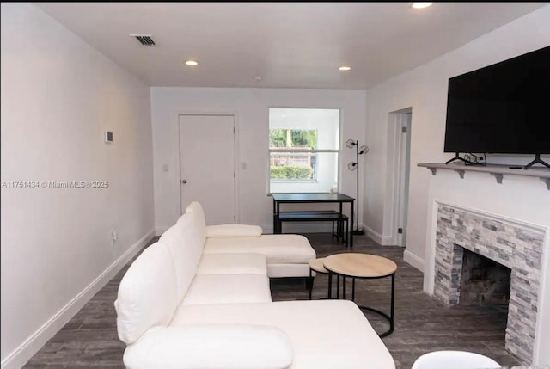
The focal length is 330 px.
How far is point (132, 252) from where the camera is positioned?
4105 millimetres

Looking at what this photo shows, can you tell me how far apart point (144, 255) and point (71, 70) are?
1.85m

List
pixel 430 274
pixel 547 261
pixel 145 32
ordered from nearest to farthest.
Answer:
1. pixel 547 261
2. pixel 145 32
3. pixel 430 274

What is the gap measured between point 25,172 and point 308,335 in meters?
1.90

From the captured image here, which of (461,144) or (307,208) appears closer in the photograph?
(461,144)

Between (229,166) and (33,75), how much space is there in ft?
10.8

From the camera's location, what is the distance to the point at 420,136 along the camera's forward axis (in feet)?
12.3

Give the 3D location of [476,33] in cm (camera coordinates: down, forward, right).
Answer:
(-122, 270, 162)

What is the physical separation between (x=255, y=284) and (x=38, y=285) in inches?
55.5

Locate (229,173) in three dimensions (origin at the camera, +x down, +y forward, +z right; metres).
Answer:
(-0.18, 5.29, -0.71)

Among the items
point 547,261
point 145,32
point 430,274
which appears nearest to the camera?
point 547,261

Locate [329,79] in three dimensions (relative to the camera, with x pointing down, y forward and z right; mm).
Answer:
(-1401, 4477, 729)

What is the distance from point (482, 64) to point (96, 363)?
11.8 feet

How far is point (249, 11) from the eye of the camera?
7.08ft

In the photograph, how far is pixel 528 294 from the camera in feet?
6.93

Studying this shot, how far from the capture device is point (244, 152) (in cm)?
527

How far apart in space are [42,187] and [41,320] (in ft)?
2.89

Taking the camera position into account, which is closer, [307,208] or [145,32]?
[145,32]

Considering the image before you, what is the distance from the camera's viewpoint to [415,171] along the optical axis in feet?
12.8

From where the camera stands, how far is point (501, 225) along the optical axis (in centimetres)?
233

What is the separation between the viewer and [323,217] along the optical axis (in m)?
4.75

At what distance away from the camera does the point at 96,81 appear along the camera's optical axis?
10.2 ft

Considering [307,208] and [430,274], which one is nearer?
[430,274]
